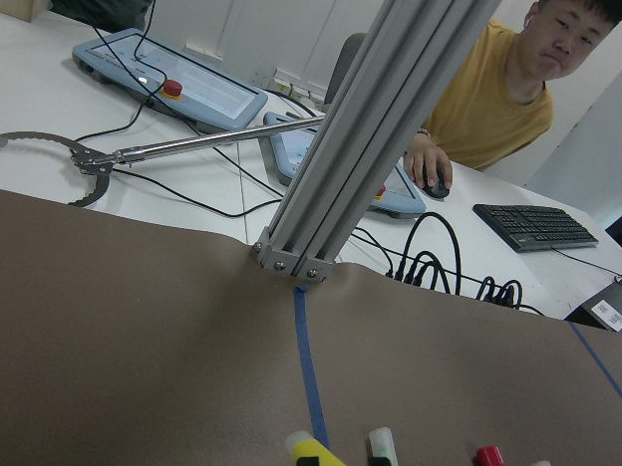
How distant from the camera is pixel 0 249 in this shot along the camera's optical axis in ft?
1.008

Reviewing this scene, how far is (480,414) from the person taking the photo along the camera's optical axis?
0.391m

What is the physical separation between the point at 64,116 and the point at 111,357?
48.5 cm

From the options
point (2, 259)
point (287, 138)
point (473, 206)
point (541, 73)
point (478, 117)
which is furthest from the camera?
point (478, 117)

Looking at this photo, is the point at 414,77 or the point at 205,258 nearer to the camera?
the point at 414,77

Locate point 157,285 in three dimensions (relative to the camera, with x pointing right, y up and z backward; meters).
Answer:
(-0.114, -0.039, -0.343)

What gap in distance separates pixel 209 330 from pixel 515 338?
353 mm

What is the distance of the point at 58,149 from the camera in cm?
58.3

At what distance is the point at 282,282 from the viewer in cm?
40.7

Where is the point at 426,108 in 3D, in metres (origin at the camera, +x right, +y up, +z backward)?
(0.084, 0.091, -0.337)

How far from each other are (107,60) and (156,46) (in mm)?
161

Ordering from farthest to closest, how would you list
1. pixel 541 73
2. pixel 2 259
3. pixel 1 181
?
pixel 541 73 → pixel 1 181 → pixel 2 259

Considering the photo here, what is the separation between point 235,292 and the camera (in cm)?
37.3

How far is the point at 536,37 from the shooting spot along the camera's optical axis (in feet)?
3.709

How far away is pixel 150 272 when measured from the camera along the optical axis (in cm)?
35.0

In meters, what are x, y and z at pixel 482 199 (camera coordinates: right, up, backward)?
(0.426, 0.083, -1.149)

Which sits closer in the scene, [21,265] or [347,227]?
[21,265]

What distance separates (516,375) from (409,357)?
0.133m

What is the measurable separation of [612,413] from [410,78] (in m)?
0.417

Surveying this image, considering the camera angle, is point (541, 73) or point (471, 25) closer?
point (471, 25)

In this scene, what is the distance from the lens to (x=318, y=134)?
14.17 inches

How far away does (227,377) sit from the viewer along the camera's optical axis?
30.9cm

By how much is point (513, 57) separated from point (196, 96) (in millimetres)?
867
